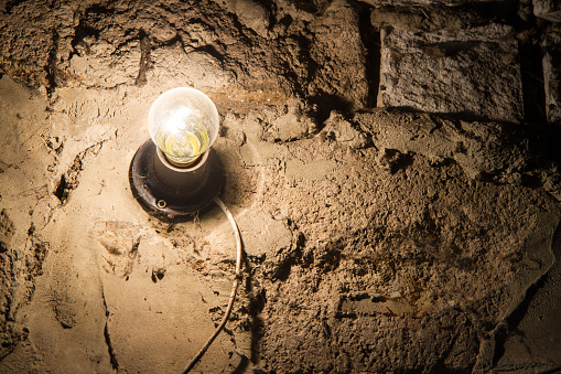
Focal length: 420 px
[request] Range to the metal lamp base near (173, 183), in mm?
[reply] 429 mm.
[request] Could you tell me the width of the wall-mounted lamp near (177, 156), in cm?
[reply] 8.2 cm.
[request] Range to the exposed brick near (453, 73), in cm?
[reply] 47.3 cm.
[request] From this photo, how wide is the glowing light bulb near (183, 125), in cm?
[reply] 6.9 cm.
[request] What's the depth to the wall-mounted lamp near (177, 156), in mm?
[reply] 411 mm.
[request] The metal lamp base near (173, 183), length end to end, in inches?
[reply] 3.7 in.
